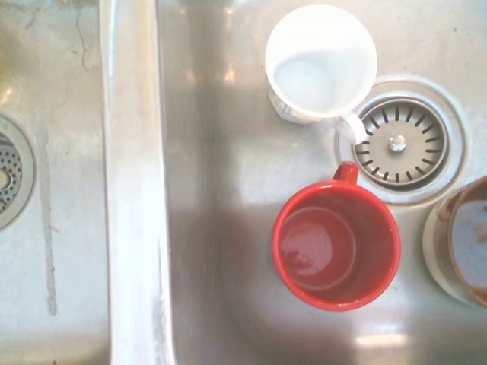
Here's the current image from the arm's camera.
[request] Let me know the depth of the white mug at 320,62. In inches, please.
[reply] about 16.2in
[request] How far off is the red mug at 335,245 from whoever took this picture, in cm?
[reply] about 41.8cm
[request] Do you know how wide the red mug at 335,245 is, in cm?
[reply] about 9.4cm
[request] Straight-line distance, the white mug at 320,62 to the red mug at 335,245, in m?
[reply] about 0.166m
